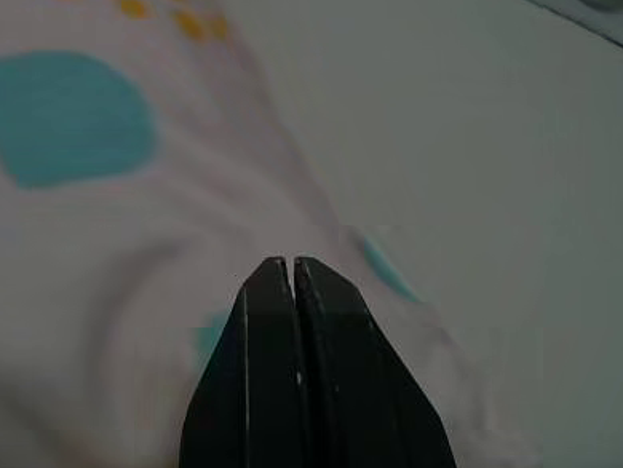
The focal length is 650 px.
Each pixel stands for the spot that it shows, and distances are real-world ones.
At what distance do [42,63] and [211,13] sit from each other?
92mm

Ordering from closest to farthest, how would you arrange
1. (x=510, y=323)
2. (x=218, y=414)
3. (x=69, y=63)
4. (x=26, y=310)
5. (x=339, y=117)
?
(x=218, y=414) < (x=26, y=310) < (x=69, y=63) < (x=510, y=323) < (x=339, y=117)

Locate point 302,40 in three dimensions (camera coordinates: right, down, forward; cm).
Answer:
(-0.6, -13.7, 45.6)

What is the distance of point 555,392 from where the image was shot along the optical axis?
0.981 feet

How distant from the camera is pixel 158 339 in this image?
0.169 m

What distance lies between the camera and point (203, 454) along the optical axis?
7.1 cm

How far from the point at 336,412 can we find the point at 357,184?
299mm

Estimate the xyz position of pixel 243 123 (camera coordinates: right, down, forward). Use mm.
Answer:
(-23, -37, 215)

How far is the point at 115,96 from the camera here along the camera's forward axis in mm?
197

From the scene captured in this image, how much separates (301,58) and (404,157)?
0.110 m

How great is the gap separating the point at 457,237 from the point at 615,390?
0.100m

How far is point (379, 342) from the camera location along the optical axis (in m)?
0.086

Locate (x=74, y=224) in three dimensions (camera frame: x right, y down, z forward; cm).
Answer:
(-6.4, -0.2, 16.9)

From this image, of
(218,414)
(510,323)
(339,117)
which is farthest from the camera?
(339,117)

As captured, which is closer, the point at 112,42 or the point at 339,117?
the point at 112,42

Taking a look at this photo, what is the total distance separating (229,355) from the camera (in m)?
0.084

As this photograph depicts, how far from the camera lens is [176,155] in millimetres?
192

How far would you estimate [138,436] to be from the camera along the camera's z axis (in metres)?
0.169

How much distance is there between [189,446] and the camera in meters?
0.072

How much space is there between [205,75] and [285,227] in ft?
0.225

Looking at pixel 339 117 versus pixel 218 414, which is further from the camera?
pixel 339 117

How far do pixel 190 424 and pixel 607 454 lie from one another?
0.260 m

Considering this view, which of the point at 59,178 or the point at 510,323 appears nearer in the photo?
the point at 59,178
